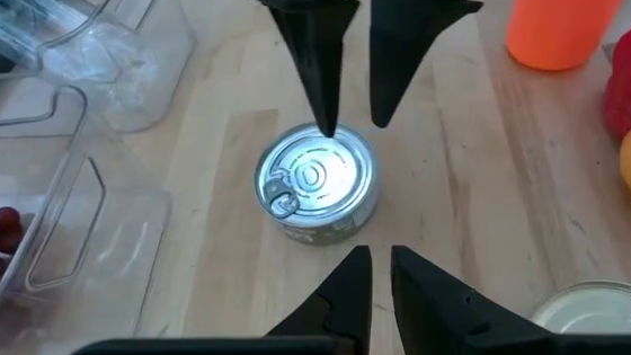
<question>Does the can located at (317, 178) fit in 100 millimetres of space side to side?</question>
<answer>yes</answer>
